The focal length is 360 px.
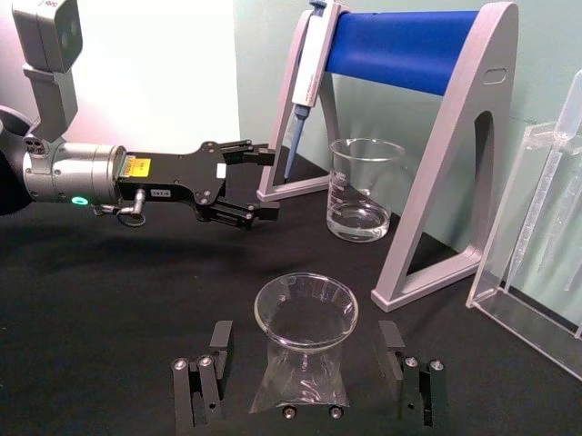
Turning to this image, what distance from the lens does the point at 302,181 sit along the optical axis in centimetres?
64.4

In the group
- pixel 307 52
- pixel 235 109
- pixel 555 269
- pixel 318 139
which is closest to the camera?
pixel 555 269

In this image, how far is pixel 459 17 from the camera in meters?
0.29

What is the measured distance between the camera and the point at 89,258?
426mm

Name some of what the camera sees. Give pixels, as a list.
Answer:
- flask [299,382]

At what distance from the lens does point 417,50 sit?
32.8 centimetres

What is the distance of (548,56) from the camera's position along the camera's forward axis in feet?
1.05

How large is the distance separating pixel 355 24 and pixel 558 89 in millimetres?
212

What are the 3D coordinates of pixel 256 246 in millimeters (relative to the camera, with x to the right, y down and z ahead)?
(-40, 36, 454)

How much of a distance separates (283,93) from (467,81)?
0.28 m

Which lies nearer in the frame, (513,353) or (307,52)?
(513,353)

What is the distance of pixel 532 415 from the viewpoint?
0.26m

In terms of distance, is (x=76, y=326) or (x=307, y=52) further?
(x=307, y=52)

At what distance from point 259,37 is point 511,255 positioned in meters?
0.71

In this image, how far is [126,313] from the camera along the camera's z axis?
0.35 meters

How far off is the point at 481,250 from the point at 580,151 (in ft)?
0.57

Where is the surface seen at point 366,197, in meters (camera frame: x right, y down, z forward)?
(0.096, -0.025, 0.440)

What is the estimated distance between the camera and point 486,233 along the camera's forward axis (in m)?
0.40
